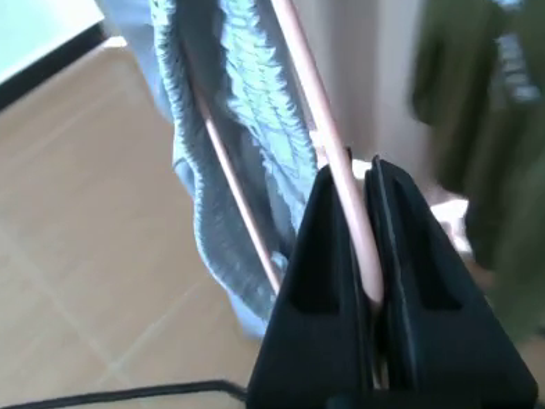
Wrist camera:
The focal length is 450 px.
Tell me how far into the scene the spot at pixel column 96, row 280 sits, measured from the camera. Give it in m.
1.29 m.

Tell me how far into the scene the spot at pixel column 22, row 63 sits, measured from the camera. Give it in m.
1.79 m.

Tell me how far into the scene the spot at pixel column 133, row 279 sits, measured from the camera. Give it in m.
1.27 m.

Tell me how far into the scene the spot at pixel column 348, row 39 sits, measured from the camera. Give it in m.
0.86 m.

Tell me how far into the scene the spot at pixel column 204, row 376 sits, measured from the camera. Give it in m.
1.09 m.

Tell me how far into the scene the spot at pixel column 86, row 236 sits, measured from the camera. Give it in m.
1.38 m.

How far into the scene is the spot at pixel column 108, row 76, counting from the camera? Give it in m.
1.75 m.

